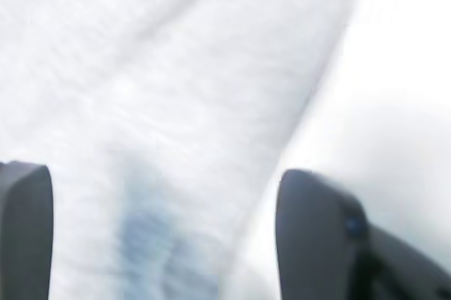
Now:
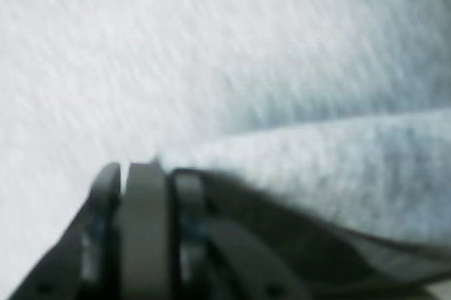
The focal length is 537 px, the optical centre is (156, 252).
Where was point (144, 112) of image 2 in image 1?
out of view
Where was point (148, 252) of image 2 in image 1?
moved
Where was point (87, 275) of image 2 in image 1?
on the gripper
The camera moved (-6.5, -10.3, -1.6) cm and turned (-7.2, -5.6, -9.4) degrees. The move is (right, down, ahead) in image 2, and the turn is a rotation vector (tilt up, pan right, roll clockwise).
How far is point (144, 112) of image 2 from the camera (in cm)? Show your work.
Same point in image 1: out of view, so can't triangulate
Depth: about 21.3 cm
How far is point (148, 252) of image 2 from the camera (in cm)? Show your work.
Same point in image 1: it moved, so can't triangulate
Depth: about 9.3 cm
